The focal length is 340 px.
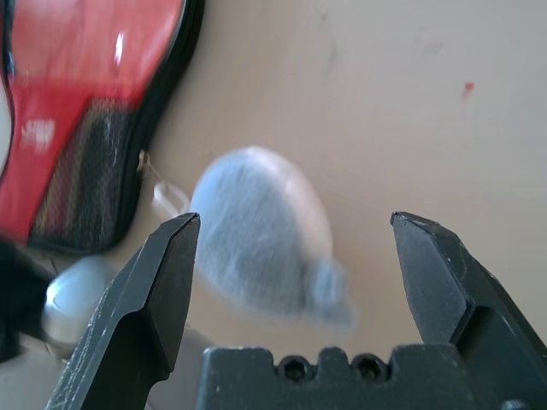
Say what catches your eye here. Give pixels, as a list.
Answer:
- plush toy [256, 235]

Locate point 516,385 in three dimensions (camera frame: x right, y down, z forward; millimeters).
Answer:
(52, 38, 70)

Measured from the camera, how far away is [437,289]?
93 millimetres

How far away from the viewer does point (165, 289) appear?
0.089 m

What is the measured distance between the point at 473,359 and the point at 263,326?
14.4 cm

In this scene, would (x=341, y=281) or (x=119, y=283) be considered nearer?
(x=119, y=283)

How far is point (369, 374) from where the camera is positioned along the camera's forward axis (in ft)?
0.207

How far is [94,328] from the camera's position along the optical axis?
0.237 ft

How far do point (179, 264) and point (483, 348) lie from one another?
8.3cm

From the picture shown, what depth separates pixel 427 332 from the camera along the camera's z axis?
97 mm

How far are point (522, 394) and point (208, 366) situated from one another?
0.209 feet

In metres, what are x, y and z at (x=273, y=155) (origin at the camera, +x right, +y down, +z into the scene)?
(0.003, -0.032, 0.216)

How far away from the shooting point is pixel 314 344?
0.660ft

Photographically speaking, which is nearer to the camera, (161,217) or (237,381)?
(237,381)

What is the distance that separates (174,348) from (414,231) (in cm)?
8.2

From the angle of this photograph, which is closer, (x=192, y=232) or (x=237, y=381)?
(x=237, y=381)

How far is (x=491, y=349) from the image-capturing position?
0.254ft

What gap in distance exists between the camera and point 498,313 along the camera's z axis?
0.075m
